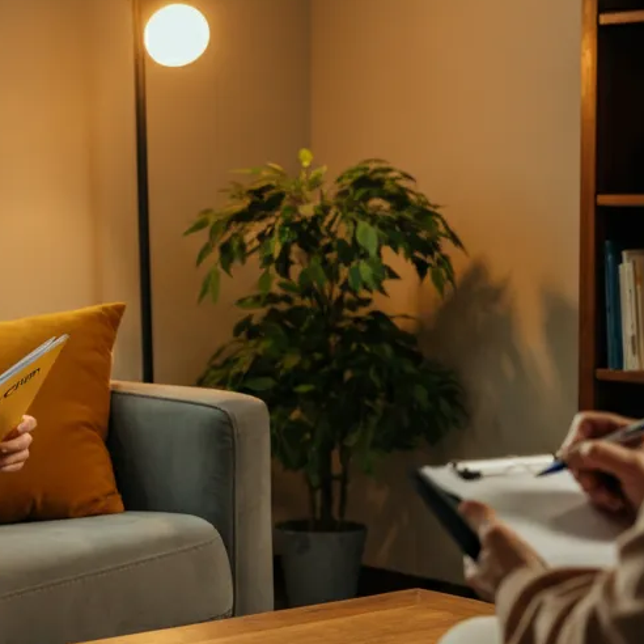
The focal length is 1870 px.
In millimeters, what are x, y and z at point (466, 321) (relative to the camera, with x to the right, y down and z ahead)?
(332, -1, 4317)

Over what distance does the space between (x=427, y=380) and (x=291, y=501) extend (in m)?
0.70

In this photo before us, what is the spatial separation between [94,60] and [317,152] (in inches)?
28.3

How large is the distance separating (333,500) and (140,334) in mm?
630

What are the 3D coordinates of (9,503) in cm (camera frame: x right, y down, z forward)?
(-51, 30, 306)

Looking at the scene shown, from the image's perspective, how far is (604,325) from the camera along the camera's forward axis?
12.2 ft

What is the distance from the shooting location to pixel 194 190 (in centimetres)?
443

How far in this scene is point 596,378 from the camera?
3696mm

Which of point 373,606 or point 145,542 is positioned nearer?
point 373,606

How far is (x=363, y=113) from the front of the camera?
4.57 metres

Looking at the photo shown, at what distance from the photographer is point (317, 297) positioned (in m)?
4.07

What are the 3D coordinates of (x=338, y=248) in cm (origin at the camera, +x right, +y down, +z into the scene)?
(3, -16, 399)

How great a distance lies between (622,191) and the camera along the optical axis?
3.72 m

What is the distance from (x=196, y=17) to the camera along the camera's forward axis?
3857 millimetres

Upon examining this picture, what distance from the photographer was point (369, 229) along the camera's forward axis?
3.87 metres

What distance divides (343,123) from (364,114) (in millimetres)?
80

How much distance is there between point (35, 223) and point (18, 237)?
0.06 meters

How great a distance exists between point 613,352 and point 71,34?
1.42 metres

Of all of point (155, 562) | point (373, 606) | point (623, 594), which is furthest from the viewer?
point (155, 562)

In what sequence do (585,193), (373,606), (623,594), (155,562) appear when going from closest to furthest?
(623,594), (373,606), (155,562), (585,193)

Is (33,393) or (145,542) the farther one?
(145,542)

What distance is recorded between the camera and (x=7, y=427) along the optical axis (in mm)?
2424

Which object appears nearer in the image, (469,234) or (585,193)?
(585,193)
